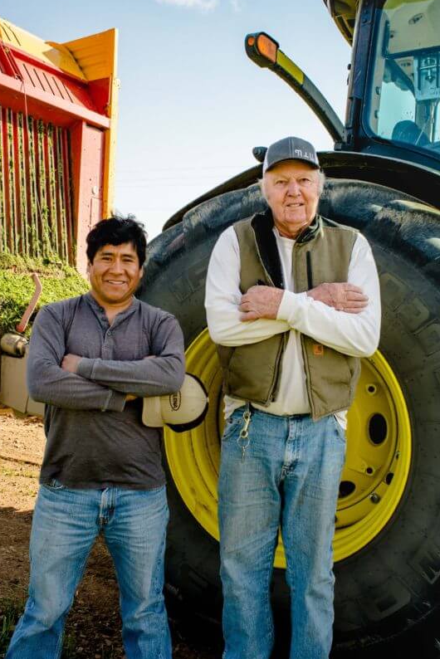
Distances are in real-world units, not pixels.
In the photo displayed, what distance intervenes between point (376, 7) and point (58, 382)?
90.5 inches

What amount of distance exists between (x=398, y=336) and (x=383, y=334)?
53mm

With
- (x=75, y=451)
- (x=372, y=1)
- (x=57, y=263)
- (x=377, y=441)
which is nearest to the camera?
(x=75, y=451)

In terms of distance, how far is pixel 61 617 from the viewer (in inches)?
81.3

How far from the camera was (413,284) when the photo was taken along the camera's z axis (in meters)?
2.21

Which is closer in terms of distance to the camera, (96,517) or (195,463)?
(96,517)

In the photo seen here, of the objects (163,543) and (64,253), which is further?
(64,253)

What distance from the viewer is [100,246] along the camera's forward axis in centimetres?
219

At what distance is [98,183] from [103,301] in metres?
2.58

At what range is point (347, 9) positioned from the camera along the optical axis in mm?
3199

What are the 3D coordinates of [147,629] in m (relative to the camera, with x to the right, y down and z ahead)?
(-0.23, 0.93, 2.09)

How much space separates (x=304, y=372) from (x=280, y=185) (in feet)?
2.11

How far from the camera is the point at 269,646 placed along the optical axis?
2.20 m

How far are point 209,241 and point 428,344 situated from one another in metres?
0.93

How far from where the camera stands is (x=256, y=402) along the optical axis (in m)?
2.12

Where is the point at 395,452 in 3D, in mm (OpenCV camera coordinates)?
(618, 432, 2332)

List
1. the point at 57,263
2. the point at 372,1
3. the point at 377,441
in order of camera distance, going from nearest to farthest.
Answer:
the point at 377,441
the point at 372,1
the point at 57,263

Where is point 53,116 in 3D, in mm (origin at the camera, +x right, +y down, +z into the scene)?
(-1102, -1410, 4261)

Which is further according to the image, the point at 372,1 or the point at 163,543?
the point at 372,1

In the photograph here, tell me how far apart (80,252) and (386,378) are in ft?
9.09

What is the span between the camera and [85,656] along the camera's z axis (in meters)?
2.43

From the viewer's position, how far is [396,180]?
2.59 meters

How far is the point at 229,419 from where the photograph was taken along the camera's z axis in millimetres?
2267
